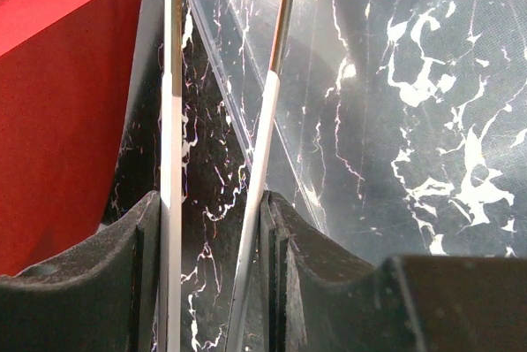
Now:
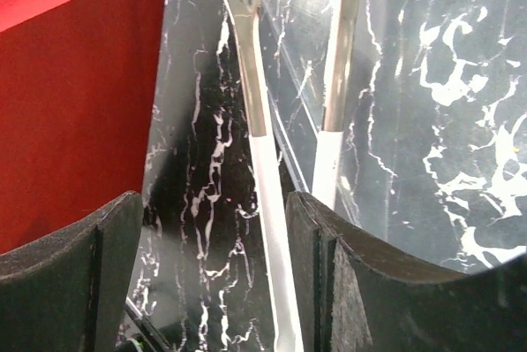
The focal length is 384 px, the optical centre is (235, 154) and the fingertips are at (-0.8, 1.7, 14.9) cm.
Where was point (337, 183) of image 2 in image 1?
[303, 186]
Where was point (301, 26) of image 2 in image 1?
[265, 19]
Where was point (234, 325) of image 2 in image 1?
[203, 331]
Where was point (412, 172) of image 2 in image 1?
[379, 176]
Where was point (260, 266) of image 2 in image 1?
[228, 271]
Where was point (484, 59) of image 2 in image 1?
[452, 58]
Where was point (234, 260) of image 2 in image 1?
[202, 264]
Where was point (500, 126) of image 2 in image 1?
[468, 129]
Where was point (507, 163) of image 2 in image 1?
[475, 168]
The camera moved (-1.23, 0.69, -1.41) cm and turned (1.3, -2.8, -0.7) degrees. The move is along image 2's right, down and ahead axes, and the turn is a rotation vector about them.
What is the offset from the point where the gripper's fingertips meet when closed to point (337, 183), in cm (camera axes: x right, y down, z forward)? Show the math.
Same point in image 1: (303, 186)
Lens distortion: small
Without the rotation = (303, 186) rotated by (-1.3, 2.8, 0.7) degrees = (322, 196)
Disparity in x = 322 - 337 = -15 px
Pixels from centre = 322 - 235 = 87 px
Depth = (focal length · move right - pixels from centre · move ahead) / disparity = (384 · (-1.23) - 87 · (-1.41)) / (-15) = (-472.32 - (-122.67)) / (-15) = -349.65 / (-15) = 23.3 cm
Right of the camera = (x - centre x) · depth / focal length = (337 - 235) · 23.3 / 384 = 6.2 cm
Down from the camera = (y - centre y) · depth / focal length = (183 - 154) · 23.3 / 384 = 1.8 cm
From the fingertips = (right, down, depth) - fingertips = (6.2, 1.8, 23.3) - (-0.8, 1.7, 14.9) = (7.0, 0.1, 8.4) cm
Between the fingers? no
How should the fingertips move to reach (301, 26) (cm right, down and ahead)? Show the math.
Same point in image 1: (265, 19)
Lens distortion: small
Without the rotation = (265, 19) rotated by (-1.3, 2.8, 0.7) degrees = (285, 29)
Disparity in x = 285 - 301 = -16 px
Pixels from centre = 285 - 235 = 50 px
Depth = (focal length · move right - pixels from centre · move ahead) / disparity = (384 · (-1.23) - 50 · (-1.41)) / (-16) = (-472.32 - (-70.5)) / (-16) = -401.82 / (-16) = 25.1 cm
Right of the camera = (x - centre x) · depth / focal length = (301 - 235) · 25.1 / 384 = 4.3 cm
Down from the camera = (y - centre y) · depth / focal length = (26 - 154) · 25.1 / 384 = -8.4 cm
From the fingertips = (right, down, depth) - fingertips = (4.3, -8.4, 25.1) - (-0.8, 1.7, 14.9) = (5.1, -10.1, 10.2) cm
Between the fingers? no
